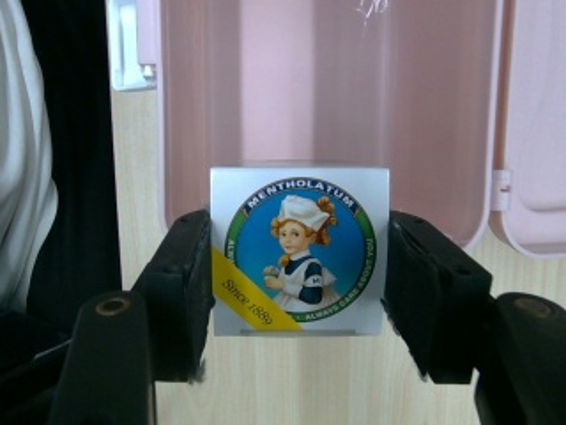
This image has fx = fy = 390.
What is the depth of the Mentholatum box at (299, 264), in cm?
9.6
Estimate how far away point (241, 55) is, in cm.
28.9
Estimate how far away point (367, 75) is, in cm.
29.2
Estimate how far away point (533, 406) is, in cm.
5.2
